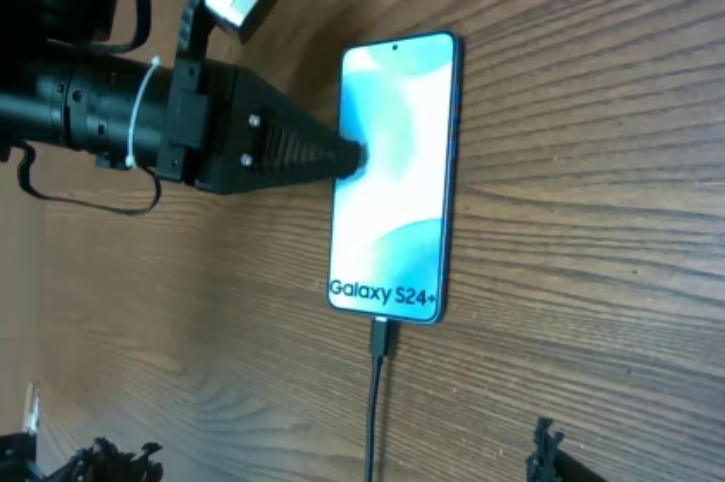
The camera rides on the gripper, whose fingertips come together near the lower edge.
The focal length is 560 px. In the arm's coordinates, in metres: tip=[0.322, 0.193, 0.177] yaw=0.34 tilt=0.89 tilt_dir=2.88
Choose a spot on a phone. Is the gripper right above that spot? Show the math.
Phone: at (402, 73)
Where the gripper would land: (667, 367)
Error right in the image ≈ -0.132 m
Error up in the image ≈ 0.154 m
Image right, in the arm's axes = (cos(yaw), sin(yaw)) = (cos(0.34), sin(0.34)) = (0.943, 0.333)
Image up, in the arm's axes = (-sin(yaw), cos(yaw)) = (-0.333, 0.943)
Move = error right · image right + error up · image up = -0.132 · (0.943, 0.333) + 0.154 · (-0.333, 0.943) = (-0.176, 0.101) m
New position = tip + move = (0.322, 0.193) + (-0.176, 0.101) = (0.146, 0.294) m
Distance to move = √((-0.176)² + 0.101²) = 0.203 m
Lined up (within 0.02 m)? 0.203 ≥ 0.02, so no
